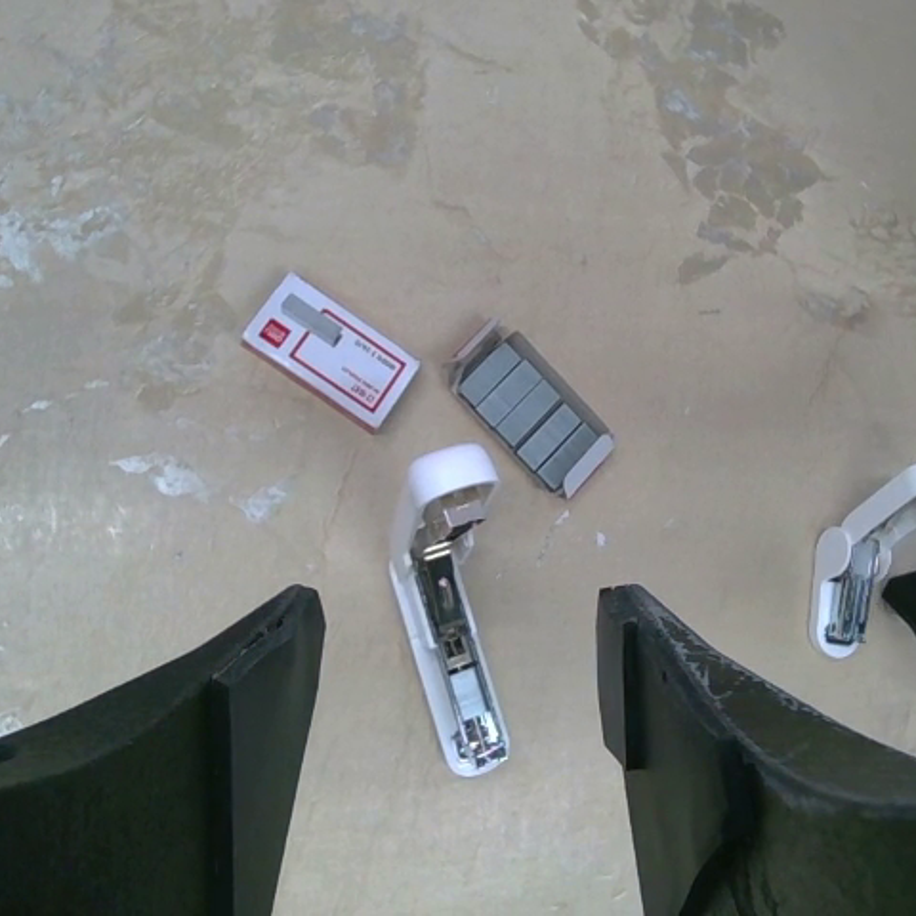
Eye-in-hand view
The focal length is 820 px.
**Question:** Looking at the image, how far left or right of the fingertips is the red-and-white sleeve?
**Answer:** 2.8 inches left

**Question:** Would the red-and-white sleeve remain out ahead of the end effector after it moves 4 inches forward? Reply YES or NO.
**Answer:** YES

